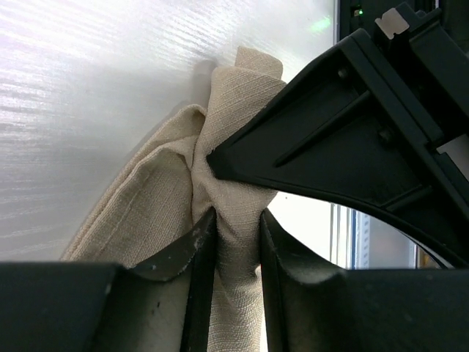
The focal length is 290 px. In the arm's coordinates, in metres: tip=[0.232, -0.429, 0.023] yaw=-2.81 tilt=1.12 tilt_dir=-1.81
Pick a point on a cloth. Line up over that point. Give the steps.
Cloth: at (166, 187)
Where the gripper would land: (235, 213)
Error right in the picture ≈ -0.030 m
Error up in the picture ≈ 0.014 m
Picture right, in the arm's axes = (cos(yaw), sin(yaw)) = (cos(-2.81), sin(-2.81)) = (-0.946, -0.326)
Picture up, in the arm's axes = (-sin(yaw), cos(yaw)) = (0.326, -0.946)
Move = error right · picture right + error up · picture up = -0.030 · (-0.946, -0.326) + 0.014 · (0.326, -0.946) = (0.033, -0.003) m
New position = tip + move = (0.232, -0.429) + (0.033, -0.003) = (0.265, -0.432) m
Distance to move = √(0.033² + (-0.003)²) = 0.033 m
Already lined up (within 0.02 m)? 0.033 ≥ 0.02, so no
